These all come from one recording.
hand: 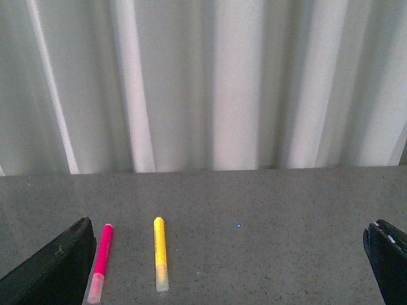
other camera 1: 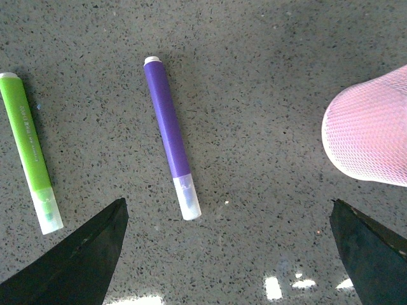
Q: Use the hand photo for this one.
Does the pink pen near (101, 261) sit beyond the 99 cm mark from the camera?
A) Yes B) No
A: B) No
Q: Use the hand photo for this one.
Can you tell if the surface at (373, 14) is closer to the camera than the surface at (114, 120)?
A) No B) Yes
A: B) Yes
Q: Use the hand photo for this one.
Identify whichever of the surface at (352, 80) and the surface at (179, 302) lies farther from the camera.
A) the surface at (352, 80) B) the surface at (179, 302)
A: A) the surface at (352, 80)
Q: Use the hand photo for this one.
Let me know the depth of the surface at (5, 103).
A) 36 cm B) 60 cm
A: B) 60 cm
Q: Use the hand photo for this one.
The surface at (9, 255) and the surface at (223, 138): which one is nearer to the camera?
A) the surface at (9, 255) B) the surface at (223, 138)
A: A) the surface at (9, 255)
